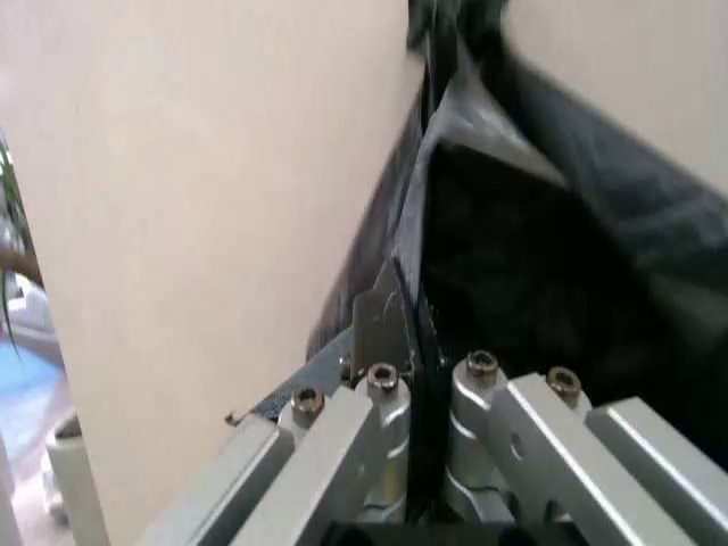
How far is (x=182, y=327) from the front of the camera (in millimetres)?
363

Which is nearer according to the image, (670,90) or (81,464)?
(670,90)

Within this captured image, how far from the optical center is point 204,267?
0.34 metres

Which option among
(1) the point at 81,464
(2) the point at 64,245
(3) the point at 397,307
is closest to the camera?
(3) the point at 397,307

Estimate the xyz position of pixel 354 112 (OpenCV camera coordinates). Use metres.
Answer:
(-0.005, -0.094, 0.284)

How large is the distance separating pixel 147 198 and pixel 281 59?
17.3 centimetres

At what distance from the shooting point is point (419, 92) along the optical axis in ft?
0.87

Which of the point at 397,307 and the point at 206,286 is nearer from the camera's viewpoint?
the point at 397,307

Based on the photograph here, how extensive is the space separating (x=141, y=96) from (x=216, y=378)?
0.21 metres

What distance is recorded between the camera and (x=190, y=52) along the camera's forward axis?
328 mm

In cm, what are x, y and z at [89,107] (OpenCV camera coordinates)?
(-27.9, -12.9, 37.7)

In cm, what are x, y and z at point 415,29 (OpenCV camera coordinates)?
(3.9, -12.9, 25.8)

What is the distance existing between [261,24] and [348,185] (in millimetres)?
128

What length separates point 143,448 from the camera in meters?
0.41

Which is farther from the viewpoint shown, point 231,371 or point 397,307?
point 231,371

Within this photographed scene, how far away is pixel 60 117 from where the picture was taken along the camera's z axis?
0.39 metres

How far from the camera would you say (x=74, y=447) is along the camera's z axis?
29.79 inches

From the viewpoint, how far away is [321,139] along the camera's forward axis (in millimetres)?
294

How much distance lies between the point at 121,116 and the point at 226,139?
130 millimetres

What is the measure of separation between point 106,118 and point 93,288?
5.53 inches

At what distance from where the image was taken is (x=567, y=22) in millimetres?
230

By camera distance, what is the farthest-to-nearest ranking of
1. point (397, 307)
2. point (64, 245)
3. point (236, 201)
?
point (64, 245) → point (236, 201) → point (397, 307)

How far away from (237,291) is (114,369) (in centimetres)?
19.6
